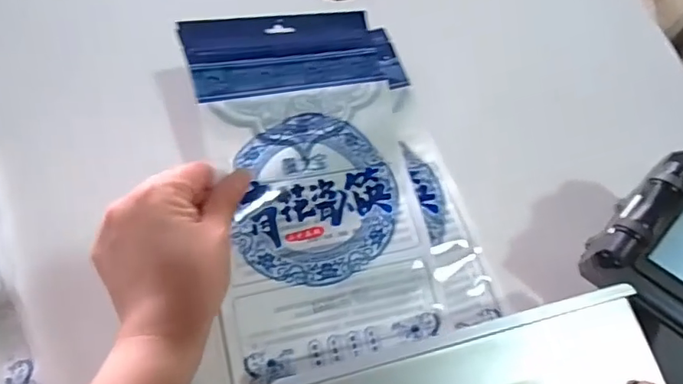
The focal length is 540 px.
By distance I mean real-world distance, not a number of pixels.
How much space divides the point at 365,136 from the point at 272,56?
0.091 m

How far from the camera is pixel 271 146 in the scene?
0.381 meters

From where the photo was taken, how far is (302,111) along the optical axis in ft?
1.248

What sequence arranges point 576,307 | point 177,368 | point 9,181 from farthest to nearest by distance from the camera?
point 9,181
point 576,307
point 177,368

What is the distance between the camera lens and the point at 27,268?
0.363m

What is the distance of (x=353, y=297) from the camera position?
1.218 feet

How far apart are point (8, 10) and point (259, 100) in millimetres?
248

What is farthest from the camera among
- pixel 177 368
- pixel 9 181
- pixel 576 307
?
pixel 9 181

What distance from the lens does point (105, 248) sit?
1.035 feet

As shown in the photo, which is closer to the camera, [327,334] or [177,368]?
[177,368]

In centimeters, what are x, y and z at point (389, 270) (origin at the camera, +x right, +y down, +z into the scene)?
(3.3, 5.4, 37.7)

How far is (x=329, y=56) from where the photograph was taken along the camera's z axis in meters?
0.402

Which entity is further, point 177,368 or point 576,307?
point 576,307

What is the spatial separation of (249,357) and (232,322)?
26 millimetres

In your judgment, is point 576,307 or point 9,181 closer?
point 576,307

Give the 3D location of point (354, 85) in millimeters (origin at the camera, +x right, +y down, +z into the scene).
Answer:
(10, -79, 401)

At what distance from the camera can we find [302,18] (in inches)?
15.82

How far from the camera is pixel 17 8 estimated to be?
44.1 centimetres

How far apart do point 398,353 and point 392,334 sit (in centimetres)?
1.2

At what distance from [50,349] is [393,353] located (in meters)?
0.226

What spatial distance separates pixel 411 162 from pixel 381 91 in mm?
59

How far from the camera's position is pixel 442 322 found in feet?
1.227

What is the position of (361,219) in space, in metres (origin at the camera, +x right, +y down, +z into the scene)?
(0.014, 0.020, 0.387)
